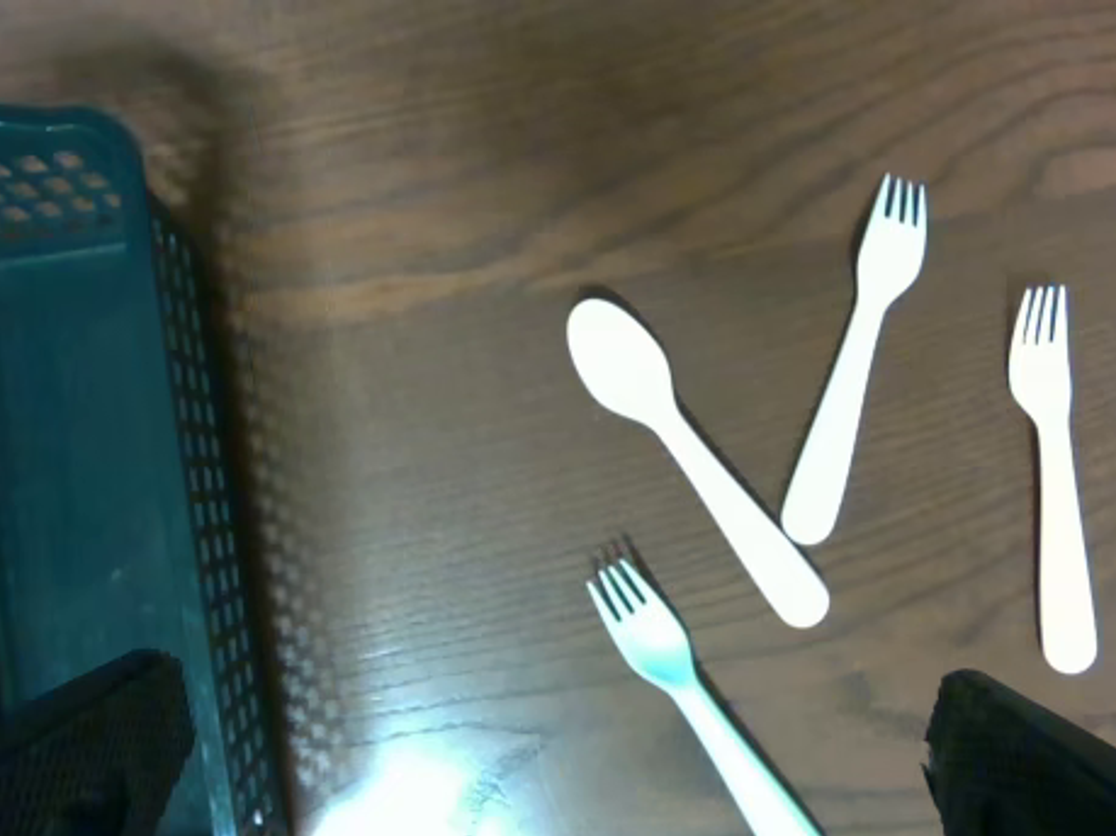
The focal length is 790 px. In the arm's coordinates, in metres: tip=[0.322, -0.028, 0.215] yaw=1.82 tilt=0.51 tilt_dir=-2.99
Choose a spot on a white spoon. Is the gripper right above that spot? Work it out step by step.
White spoon: pixel (616, 353)
Spot straight below the gripper: (526, 563)
Gap right in the picture ~ 0.036 m
Gap up in the picture ~ 0.084 m
Picture right, in the arm's axes = (cos(yaw), sin(yaw)) = (cos(1.82), sin(1.82)) = (-0.247, 0.969)
Picture up, in the arm's axes = (-sin(yaw), cos(yaw)) = (-0.969, -0.247)
Move = gap right * picture right + gap up * picture up = 0.036 * (-0.247, 0.969) + 0.084 * (-0.969, -0.247) = (-0.090, 0.014) m
Goal = tip + move = (0.322, -0.028) + (-0.090, 0.014) = (0.232, -0.014) m
Length of the move = sqrt((-0.090)**2 + 0.014**2) = 0.091 m
Lined up (within 0.02 m)? 0.091 >= 0.02, so no
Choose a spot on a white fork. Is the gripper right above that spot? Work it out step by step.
White fork: pixel (891, 253)
Spot straight below the gripper: (526, 563)
Gap right in the picture ~ 0.150 m
Gap up in the picture ~ 0.127 m
Picture right, in the arm's axes = (cos(yaw), sin(yaw)) = (cos(1.82), sin(1.82)) = (-0.247, 0.969)
Picture up, in the arm's axes = (-sin(yaw), cos(yaw)) = (-0.969, -0.247)
Move = gap right * picture right + gap up * picture up = 0.150 * (-0.247, 0.969) + 0.127 * (-0.969, -0.247) = (-0.160, 0.114) m
Goal = tip + move = (0.322, -0.028) + (-0.160, 0.114) = (0.162, 0.086) m
Length of the move = sqrt((-0.160)**2 + 0.114**2) = 0.196 m
Lined up (within 0.02 m)? 0.196 >= 0.02, so no
